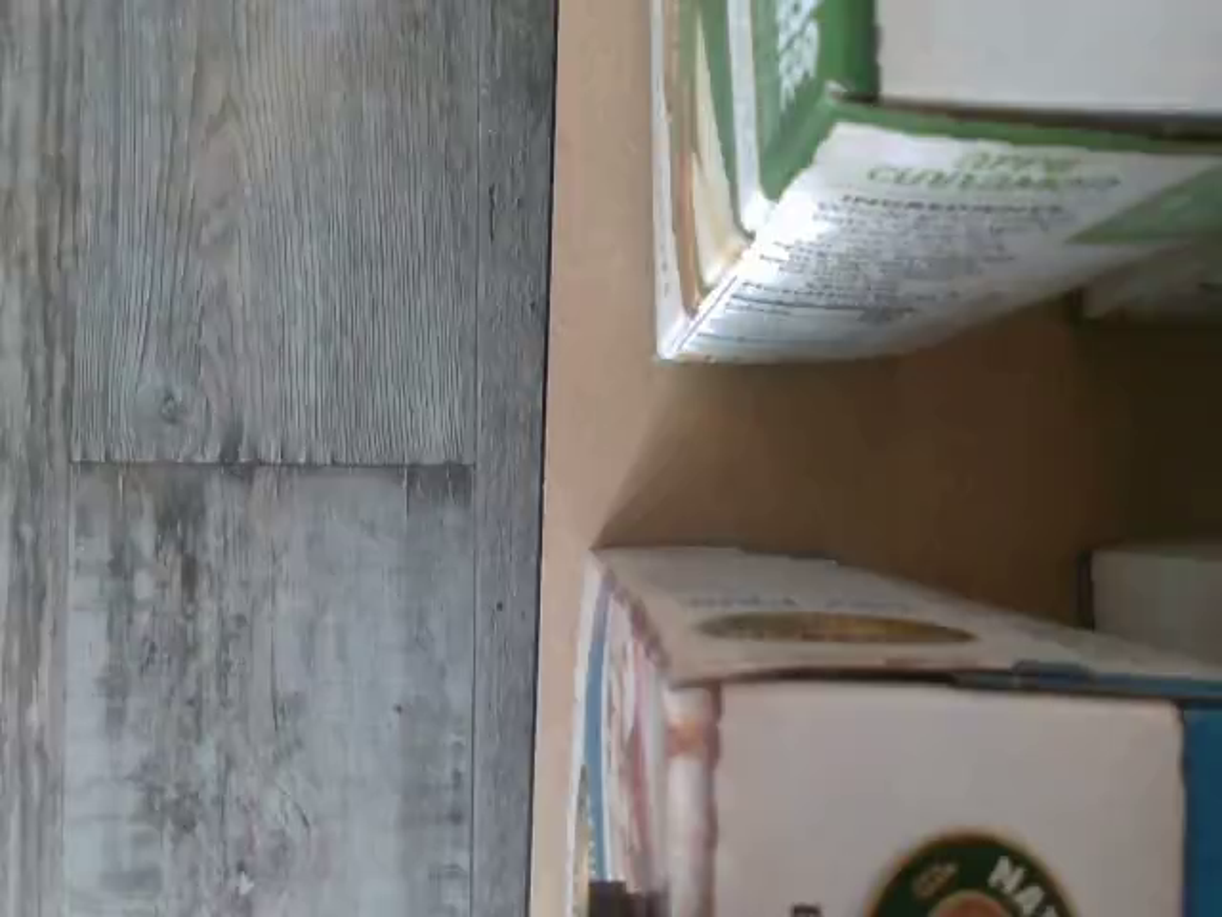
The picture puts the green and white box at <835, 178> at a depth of 12.2 cm.
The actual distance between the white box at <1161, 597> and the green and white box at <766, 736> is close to 19.6 cm.
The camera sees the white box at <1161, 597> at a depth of 26.3 cm.
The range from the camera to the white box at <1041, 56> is 10.3 cm.
